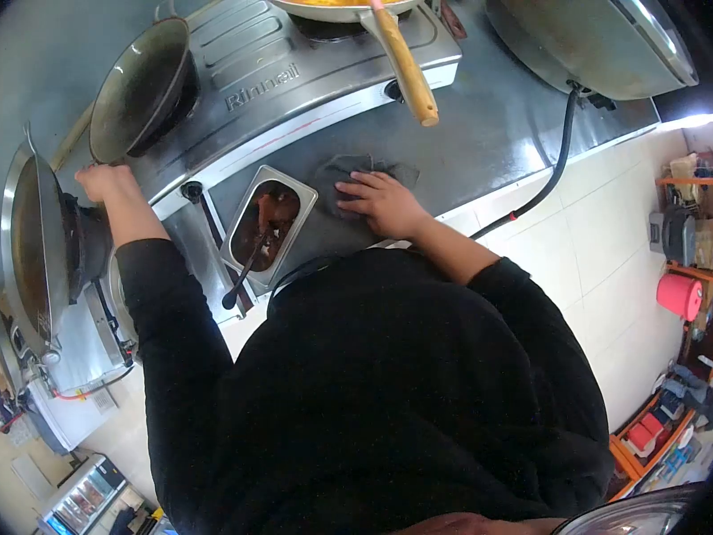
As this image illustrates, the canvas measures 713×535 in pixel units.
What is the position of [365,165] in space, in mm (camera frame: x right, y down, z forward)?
(19, -188, 482)

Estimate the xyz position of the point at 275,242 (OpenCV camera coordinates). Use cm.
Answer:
(-15.8, -4.9, 52.1)

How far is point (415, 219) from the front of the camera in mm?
416

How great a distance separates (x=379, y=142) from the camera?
0.48 metres

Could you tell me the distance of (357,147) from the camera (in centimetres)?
48.0

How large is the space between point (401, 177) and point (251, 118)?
282 millimetres

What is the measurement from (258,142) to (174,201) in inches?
8.97

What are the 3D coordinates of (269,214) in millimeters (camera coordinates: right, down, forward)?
(-154, -94, 466)

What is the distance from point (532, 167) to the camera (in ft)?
1.55

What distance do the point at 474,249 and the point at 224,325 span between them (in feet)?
1.68

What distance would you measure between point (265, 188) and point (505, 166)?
18.73 inches

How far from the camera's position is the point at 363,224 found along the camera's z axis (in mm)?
475

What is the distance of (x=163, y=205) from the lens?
17.35 inches

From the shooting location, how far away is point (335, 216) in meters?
0.48

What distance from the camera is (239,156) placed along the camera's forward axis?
431 mm

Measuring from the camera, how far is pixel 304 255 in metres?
0.48

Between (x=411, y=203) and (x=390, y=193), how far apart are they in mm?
38
